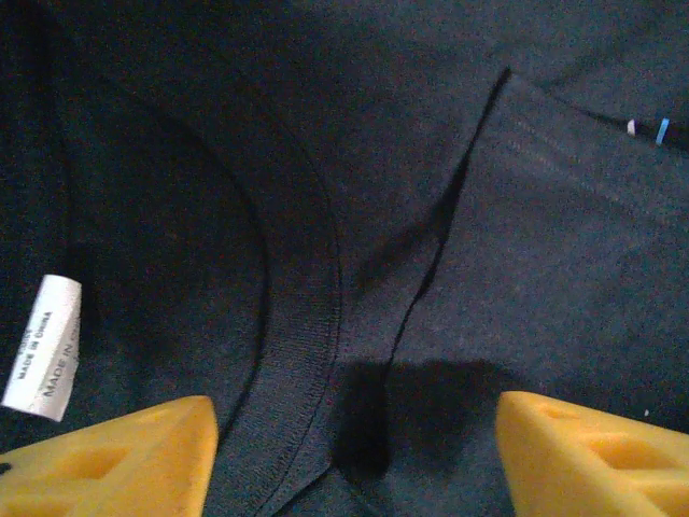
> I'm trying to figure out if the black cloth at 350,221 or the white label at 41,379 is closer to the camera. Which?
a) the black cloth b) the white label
b
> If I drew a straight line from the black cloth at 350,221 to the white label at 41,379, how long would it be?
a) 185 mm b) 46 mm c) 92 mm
c
